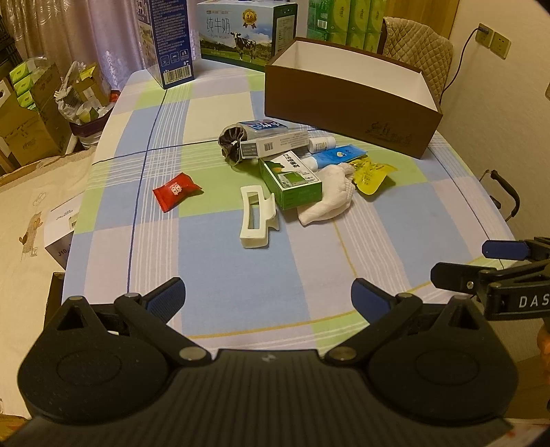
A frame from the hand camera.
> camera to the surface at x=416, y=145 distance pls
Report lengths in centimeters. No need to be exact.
43 centimeters
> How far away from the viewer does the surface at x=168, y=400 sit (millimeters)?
42 millimeters
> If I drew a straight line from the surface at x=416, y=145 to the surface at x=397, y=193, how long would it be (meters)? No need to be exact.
0.13 meters
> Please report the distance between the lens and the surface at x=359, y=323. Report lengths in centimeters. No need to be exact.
27 centimeters
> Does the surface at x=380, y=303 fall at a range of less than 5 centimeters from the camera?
no
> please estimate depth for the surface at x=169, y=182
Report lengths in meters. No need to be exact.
0.37 meters
